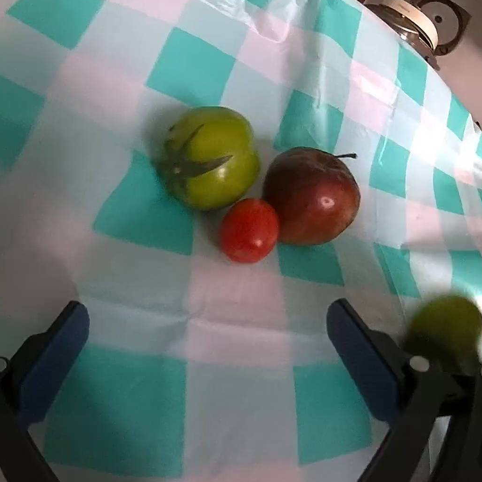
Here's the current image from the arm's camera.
- Which is larger in real life: the green tomato at column 210, row 157 or the small red tomato at column 249, row 230?
(a) the green tomato
(b) the small red tomato
- a
- with the small red tomato at column 249, row 230 as reference, is the round kitchen appliance at column 415, row 18 up or down in the image
(a) up
(b) down
- a
- For a robot that picked up the dark red apple at column 312, row 195, which way would it carry it to reach the green tomato at column 210, row 157, left or right in the frame?
(a) right
(b) left
- b
- If the robot picked up the round kitchen appliance at column 415, row 18, would it need to carry it left or right to reach the green tomato at column 210, row 157?
(a) left
(b) right
- a
- is the round kitchen appliance at column 415, row 18 left or right of the small red tomato at column 249, row 230 in this picture?
(a) right
(b) left
- a
